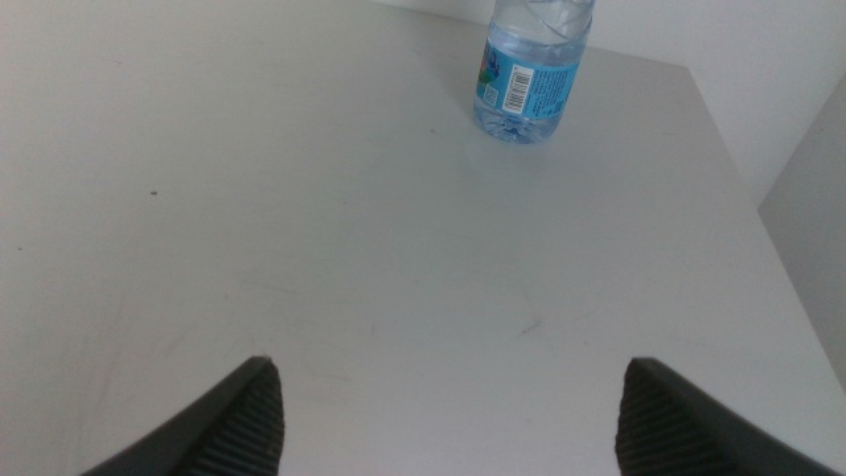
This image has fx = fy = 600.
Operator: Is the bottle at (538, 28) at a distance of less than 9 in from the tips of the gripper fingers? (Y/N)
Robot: N.
